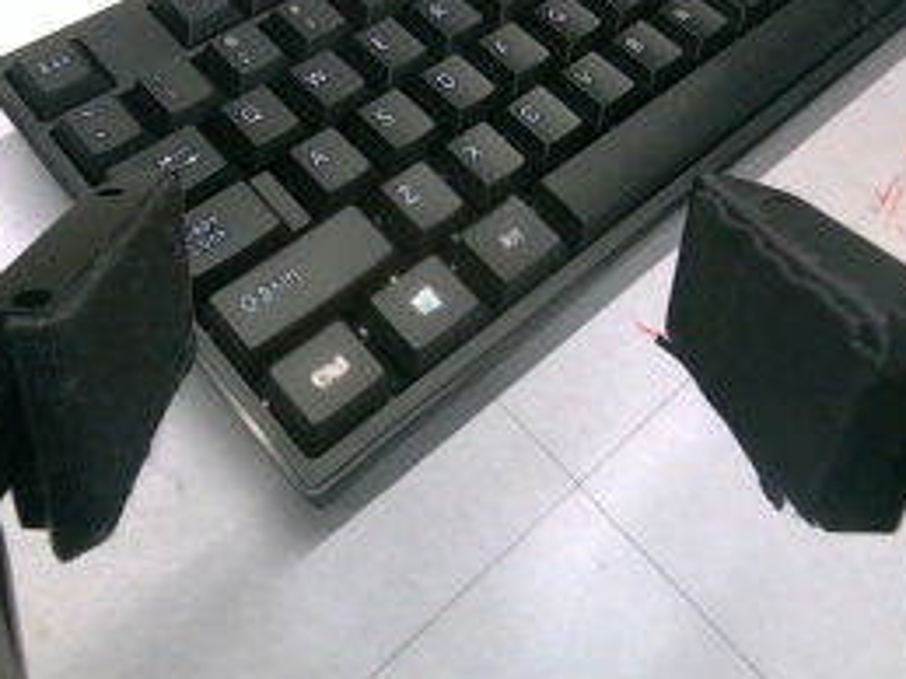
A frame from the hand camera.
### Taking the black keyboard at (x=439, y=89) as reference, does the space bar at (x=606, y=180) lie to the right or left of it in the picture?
right

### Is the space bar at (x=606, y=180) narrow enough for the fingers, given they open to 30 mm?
yep

